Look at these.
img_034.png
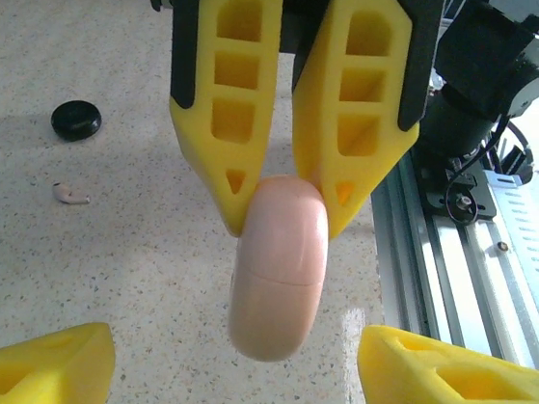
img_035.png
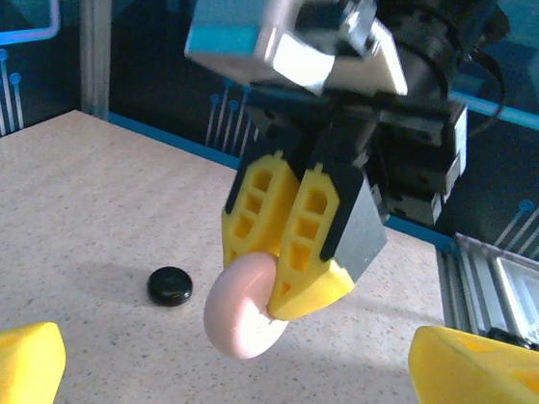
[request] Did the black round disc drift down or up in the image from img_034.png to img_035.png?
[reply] down
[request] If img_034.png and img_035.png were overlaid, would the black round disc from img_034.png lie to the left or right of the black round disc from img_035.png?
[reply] left
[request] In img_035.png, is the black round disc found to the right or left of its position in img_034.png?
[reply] right
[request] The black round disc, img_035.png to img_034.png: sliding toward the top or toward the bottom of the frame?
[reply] toward the top
